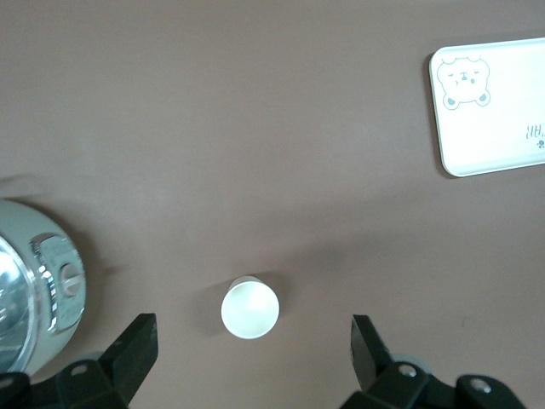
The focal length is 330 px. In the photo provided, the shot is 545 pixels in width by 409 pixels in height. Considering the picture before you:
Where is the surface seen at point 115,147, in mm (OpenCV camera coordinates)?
(-238, -90, 488)

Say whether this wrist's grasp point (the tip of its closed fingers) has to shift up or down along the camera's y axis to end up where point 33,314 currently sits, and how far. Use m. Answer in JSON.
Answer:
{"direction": "down", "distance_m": 0.053}

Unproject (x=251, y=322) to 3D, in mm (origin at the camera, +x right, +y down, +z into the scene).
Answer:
(-31, 152, 439)

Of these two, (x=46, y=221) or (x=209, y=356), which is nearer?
(x=46, y=221)

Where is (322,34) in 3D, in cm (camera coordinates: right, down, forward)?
(7.7, -28.3, 53.4)

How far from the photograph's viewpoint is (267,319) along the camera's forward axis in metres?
0.442

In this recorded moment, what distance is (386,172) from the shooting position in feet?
1.817

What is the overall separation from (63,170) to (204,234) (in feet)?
0.736

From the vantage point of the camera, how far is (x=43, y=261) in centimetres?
37.3

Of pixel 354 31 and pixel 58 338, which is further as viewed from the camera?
pixel 354 31

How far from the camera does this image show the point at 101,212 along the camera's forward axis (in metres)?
0.487

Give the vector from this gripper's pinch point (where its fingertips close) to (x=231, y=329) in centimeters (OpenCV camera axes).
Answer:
(-4.8, 9.8, 27.2)

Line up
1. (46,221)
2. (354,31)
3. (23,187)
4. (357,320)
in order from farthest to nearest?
1. (354,31)
2. (23,187)
3. (46,221)
4. (357,320)

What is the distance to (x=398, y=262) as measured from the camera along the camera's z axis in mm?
560

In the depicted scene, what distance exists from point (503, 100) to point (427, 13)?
0.205m

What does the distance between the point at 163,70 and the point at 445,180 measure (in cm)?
49.7

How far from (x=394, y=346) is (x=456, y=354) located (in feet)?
0.391

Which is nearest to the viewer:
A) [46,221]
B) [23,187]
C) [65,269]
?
[65,269]

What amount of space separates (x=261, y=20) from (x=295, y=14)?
0.057 m

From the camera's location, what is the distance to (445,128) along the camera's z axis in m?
0.566

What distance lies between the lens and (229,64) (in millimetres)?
512

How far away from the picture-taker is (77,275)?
1.366ft

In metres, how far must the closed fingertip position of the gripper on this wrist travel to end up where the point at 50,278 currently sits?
0.324

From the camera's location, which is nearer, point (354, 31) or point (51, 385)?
point (51, 385)

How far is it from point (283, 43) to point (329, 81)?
0.306 ft

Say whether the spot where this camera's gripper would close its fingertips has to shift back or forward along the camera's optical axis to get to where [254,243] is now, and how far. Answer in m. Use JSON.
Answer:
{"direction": "forward", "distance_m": 0.358}

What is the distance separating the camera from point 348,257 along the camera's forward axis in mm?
546
